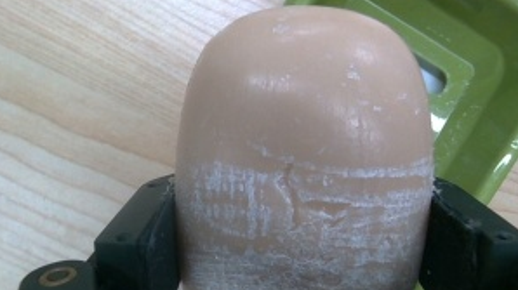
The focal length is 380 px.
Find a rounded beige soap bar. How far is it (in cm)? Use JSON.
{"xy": [305, 190], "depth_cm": 6.9}
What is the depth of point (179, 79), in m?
0.15
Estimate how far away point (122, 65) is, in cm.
14.7
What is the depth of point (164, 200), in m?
0.08
